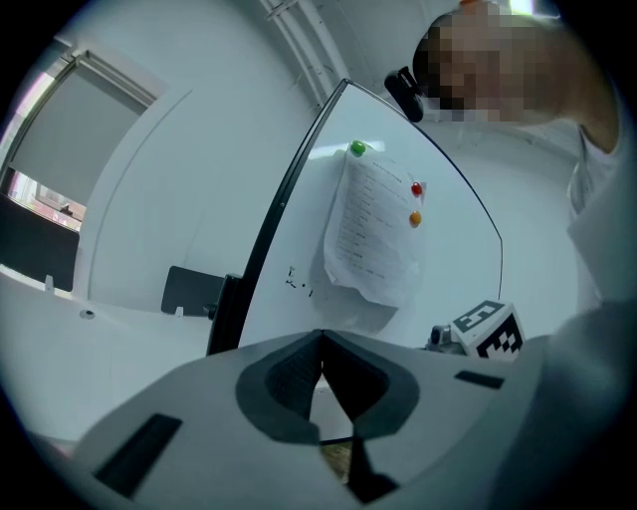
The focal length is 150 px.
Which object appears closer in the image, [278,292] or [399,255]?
[278,292]

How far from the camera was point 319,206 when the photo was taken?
225mm

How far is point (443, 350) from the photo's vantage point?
0.12 m

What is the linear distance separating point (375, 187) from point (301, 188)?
140 mm

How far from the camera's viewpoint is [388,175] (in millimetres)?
271

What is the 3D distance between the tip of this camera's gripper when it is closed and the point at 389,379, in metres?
0.07

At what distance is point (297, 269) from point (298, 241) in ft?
0.13

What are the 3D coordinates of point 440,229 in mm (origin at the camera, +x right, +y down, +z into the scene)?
(304, -64, 317)

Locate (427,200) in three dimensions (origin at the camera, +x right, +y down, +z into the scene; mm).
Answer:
(261, -132, 308)

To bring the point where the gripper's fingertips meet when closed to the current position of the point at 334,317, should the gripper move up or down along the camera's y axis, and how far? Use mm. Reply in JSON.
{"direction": "down", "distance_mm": 43}

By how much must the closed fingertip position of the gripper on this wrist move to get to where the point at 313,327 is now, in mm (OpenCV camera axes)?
(-18, 54, 101)

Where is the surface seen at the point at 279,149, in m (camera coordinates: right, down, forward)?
(-0.317, -0.820, 1.010)

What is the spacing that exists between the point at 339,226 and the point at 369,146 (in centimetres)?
20.7

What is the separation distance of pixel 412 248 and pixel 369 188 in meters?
0.15

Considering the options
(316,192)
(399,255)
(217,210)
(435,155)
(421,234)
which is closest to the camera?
(316,192)

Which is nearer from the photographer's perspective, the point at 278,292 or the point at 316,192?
the point at 278,292

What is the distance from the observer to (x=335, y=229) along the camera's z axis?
0.679 feet

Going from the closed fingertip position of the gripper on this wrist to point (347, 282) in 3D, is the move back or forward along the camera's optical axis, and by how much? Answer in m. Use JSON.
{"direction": "forward", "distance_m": 0.077}

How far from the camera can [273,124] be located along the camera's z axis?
914 mm

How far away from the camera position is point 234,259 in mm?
842

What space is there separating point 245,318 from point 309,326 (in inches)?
3.59

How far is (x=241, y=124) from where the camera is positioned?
72.6 cm

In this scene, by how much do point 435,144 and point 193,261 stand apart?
1.17 meters

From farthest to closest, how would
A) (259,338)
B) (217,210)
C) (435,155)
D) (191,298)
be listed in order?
(217,210) → (191,298) → (435,155) → (259,338)

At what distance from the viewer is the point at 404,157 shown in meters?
0.30

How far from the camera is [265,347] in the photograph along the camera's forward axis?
0.238 ft

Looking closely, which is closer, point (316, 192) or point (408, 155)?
point (316, 192)
